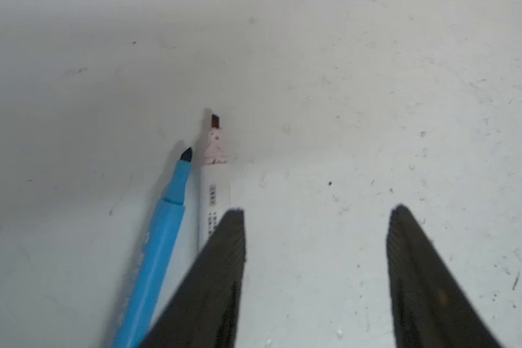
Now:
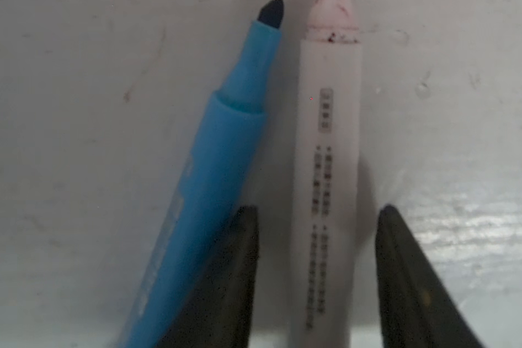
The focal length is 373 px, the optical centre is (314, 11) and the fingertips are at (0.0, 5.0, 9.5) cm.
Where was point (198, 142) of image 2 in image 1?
[153, 224]
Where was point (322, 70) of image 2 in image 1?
[210, 176]
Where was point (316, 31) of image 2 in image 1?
[207, 160]
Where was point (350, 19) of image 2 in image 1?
[222, 152]
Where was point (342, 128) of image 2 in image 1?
[221, 202]
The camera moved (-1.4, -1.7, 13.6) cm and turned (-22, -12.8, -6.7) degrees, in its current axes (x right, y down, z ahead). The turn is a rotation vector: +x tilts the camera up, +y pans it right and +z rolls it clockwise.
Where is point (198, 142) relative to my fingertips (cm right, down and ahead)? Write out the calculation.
Match in image 1: (153, 224)
Lens distortion: small, but non-square pixels can throw off triangulation
Depth by eye ~ 8.9 cm
Right of the camera ~ -2.8 cm
Down from the camera ~ 2.9 cm
Offset = (right, down, depth) - fingertips = (-2.8, 2.9, 8.9) - (0.0, 5.0, 9.5) = (-2.8, -2.1, -0.6) cm
Would closing now pinch that exact spot? no
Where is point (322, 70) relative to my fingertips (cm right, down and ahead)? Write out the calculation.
Match in image 1: (210, 176)
Lens distortion: small, but non-square pixels can throw off triangulation
Depth by eye ~ 8.8 cm
Right of the camera = (x - centre x) * depth / focal length = (322 - 314) * 8.8 / 373 = 0.2 cm
Down from the camera = (y - centre y) * depth / focal length = (70 - 11) * 8.8 / 373 = 1.4 cm
Offset = (right, down, depth) - fingertips = (0.2, 1.4, 8.8) - (0.0, 5.0, 9.5) = (0.2, -3.6, -0.7) cm
Would closing now pinch that exact spot? no
